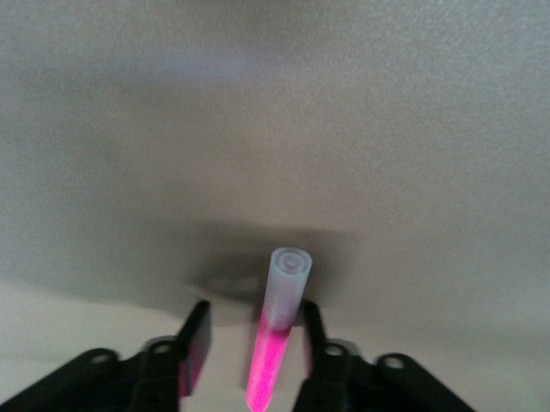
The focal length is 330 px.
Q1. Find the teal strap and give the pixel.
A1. not in the image

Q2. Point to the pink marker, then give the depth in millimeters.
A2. <277, 338>, 148 mm

